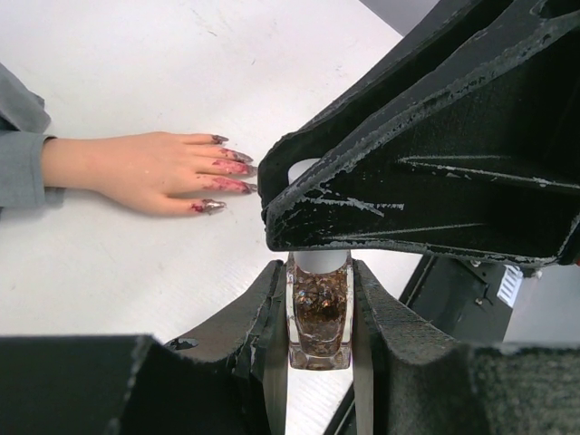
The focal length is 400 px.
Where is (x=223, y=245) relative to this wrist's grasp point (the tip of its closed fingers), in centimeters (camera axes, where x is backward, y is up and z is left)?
(-28.4, -1.0, 8.3)

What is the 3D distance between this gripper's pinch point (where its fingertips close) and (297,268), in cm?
3.2

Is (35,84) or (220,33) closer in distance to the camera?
(35,84)

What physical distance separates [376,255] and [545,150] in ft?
1.290

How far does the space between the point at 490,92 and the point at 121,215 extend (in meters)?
0.394

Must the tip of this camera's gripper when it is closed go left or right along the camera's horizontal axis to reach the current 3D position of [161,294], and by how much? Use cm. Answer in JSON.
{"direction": "left", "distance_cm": 13.6}

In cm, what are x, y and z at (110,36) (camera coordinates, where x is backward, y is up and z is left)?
(-50.6, 22.3, 22.1)

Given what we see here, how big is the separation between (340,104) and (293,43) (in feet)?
1.792

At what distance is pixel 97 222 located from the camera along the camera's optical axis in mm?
405

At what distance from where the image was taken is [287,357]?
12.2 centimetres

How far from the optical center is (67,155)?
37.0cm

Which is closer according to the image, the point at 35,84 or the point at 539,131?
the point at 539,131

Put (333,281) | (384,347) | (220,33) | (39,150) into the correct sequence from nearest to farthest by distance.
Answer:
(384,347)
(333,281)
(39,150)
(220,33)

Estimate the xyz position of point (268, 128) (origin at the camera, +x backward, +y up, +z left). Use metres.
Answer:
(-0.518, 0.116, 0.027)

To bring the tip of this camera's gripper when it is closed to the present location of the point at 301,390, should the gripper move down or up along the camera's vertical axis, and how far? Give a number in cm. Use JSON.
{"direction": "down", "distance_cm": 15.3}

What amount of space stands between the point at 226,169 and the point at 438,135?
0.367 meters

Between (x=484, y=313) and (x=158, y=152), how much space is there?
1.435 feet

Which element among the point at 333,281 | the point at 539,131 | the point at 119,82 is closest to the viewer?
the point at 539,131

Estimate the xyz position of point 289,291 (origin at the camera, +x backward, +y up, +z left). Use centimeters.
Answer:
(-11.9, -2.2, 0.0)

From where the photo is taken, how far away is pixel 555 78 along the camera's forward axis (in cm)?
8.6

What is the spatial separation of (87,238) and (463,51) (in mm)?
393

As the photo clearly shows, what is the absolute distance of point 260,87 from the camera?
54.3 cm

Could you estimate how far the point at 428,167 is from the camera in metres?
0.094

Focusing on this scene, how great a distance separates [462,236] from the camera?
107mm

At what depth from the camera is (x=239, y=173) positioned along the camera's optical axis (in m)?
0.455

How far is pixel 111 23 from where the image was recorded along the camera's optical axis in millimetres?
515

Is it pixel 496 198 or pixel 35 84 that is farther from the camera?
pixel 35 84
